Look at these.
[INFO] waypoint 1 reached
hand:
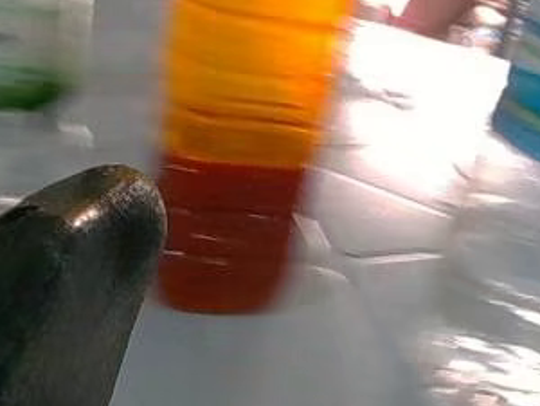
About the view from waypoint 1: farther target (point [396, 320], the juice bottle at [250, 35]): Point [396, 320].
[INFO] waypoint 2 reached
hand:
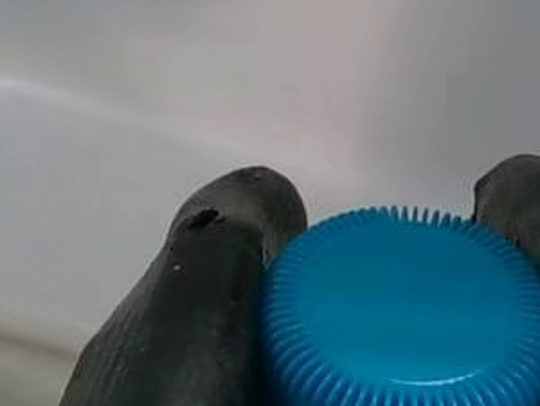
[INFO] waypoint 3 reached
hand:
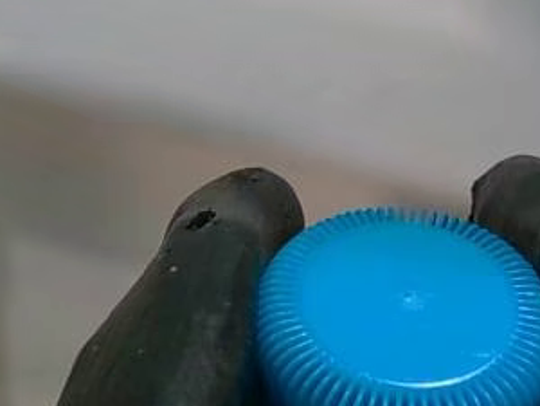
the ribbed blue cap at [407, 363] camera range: 2.6 inches.
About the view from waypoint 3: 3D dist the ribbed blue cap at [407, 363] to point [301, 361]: 0.4 inches.
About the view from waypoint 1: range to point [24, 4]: 9.4 inches.
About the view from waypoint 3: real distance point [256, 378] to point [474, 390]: 0.8 inches.
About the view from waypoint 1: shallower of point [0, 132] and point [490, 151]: Point [490, 151].
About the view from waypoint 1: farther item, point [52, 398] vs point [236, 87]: Point [236, 87].
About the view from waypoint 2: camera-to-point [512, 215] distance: 3.3 inches.
